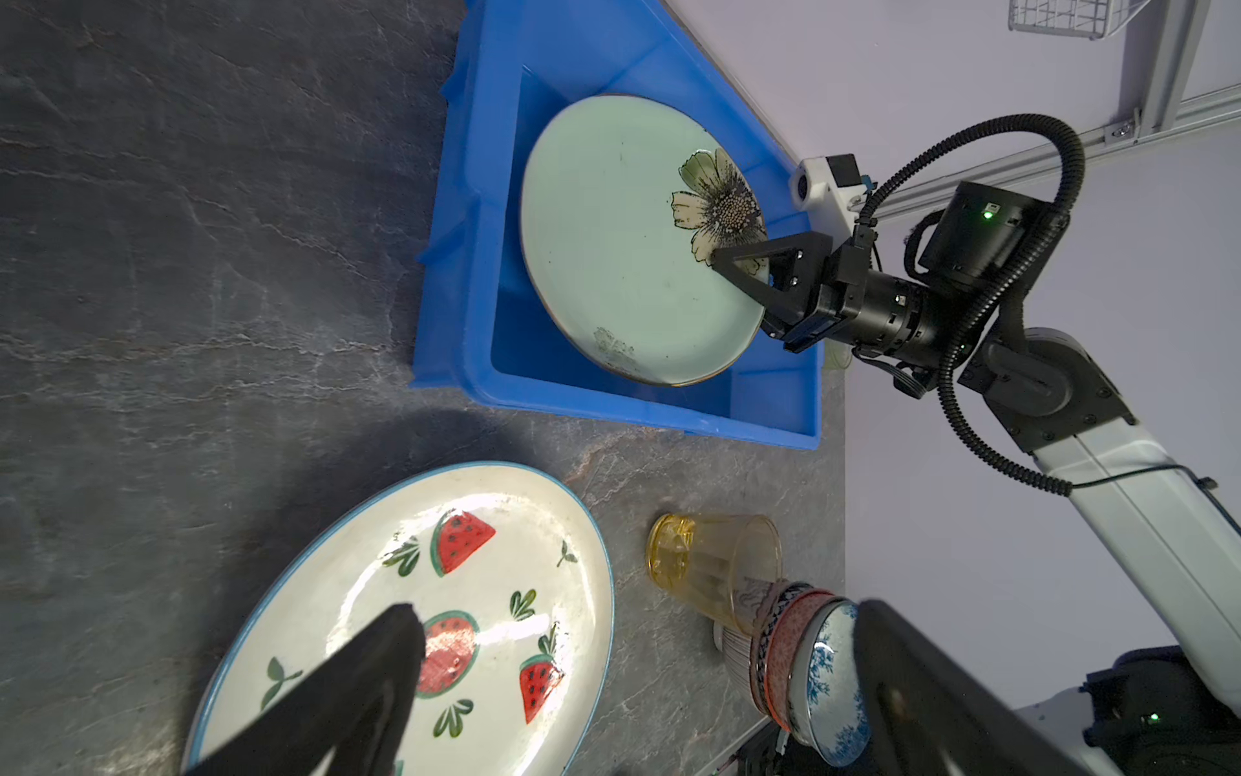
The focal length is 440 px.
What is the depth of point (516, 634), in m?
0.264
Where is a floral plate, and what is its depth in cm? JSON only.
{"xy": [635, 192], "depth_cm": 32.0}
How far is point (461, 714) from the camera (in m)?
0.240
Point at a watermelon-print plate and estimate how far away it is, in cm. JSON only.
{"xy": [476, 542], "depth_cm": 24.7}
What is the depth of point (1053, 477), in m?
0.302
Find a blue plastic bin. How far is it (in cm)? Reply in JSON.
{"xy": [540, 52], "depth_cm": 29.8}
